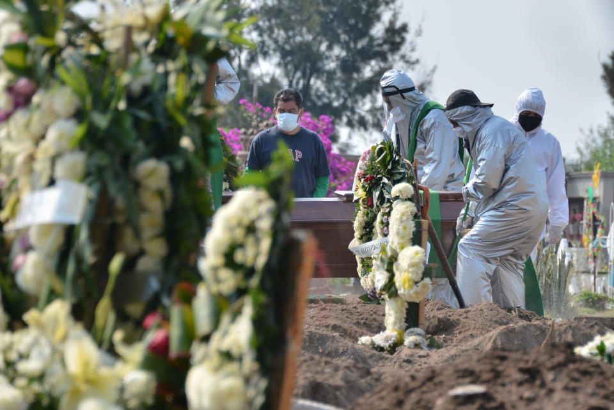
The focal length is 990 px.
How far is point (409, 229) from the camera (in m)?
4.34
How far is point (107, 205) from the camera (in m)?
2.93
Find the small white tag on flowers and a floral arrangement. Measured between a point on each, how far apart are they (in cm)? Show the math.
Small white tag on flowers: at (54, 205), depth ≈ 286.0 cm
Floral arrangement: at (400, 251), depth ≈ 435.9 cm
Gap in the image plane ≈ 115.7 cm
Depth gap = 435.9 - 286.0 = 149.9 cm
Total distance = √(gap in the image plane² + depth gap²) = √(115.7² + 149.9²) = 189.4 cm
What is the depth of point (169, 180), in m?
2.92
